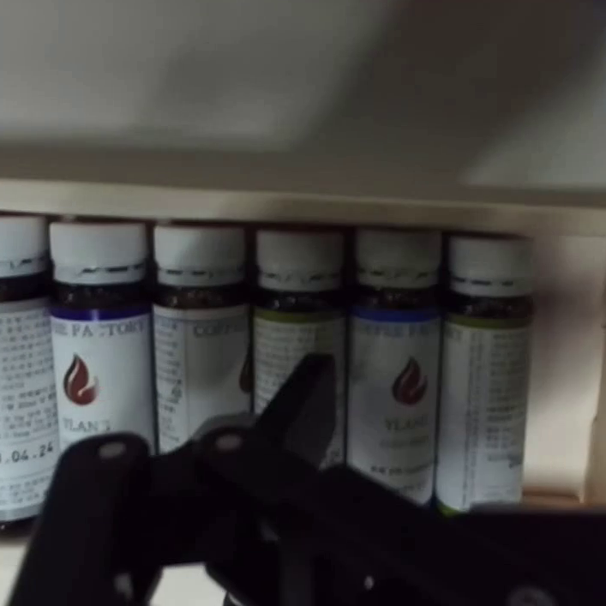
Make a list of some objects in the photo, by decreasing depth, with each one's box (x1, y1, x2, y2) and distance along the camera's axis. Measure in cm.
- small bottle: [435, 237, 533, 513], 15.0 cm
- small bottle: [347, 230, 441, 505], 14.9 cm
- small bottle: [253, 230, 346, 466], 14.8 cm
- small bottle: [153, 225, 252, 453], 14.6 cm
- small bottle: [50, 222, 155, 450], 14.5 cm

